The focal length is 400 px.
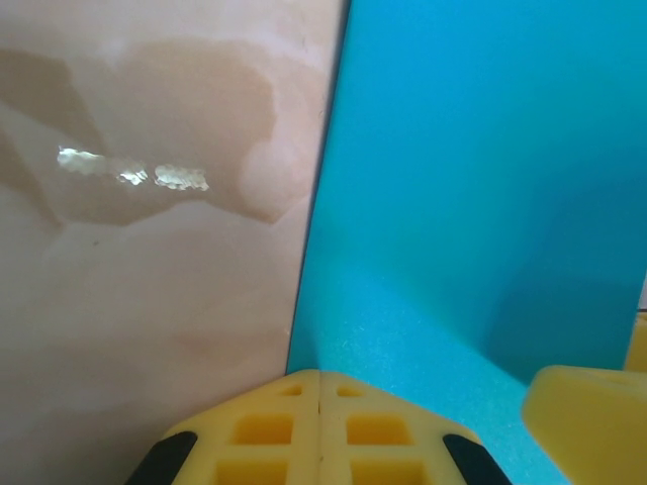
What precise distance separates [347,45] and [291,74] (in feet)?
0.047

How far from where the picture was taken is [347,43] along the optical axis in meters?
0.076

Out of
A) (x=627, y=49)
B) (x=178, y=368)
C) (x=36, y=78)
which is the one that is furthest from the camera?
(x=627, y=49)

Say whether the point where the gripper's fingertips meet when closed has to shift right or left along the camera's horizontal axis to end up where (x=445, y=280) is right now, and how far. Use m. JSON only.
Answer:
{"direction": "right", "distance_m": 0.031}

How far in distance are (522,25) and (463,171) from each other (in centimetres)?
3.4

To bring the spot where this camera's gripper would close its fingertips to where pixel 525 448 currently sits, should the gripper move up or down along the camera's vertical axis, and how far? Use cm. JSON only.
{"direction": "down", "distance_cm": 2.4}

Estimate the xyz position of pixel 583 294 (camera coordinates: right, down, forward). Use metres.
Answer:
(0.073, 0.013, 0.108)

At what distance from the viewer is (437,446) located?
0.060m

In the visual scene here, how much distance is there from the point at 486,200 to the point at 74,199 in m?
0.085

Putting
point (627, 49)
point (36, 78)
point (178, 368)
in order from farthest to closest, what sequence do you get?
point (627, 49)
point (178, 368)
point (36, 78)

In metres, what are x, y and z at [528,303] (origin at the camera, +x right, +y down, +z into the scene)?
(0.057, 0.016, 0.106)

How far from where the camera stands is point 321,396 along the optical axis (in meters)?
0.077

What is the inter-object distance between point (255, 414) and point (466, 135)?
0.242ft

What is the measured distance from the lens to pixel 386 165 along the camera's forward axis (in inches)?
3.35

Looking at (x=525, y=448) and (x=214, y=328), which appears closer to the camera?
(x=214, y=328)

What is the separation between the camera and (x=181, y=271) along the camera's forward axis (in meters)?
0.065

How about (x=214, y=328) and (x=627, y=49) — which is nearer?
(x=214, y=328)

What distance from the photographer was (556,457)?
2.84 inches

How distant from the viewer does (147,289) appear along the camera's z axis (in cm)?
6.2

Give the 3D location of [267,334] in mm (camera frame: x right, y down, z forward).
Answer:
(-10, 18, 82)

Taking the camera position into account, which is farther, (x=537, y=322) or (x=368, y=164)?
(x=537, y=322)

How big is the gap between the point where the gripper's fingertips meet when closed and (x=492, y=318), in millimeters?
49

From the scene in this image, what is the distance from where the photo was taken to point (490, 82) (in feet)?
0.291

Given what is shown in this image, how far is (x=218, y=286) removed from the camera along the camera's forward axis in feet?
0.232

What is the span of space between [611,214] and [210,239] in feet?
0.338

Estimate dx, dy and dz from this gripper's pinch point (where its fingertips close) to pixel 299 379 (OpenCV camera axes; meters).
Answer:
(-0.004, -0.006, -0.009)
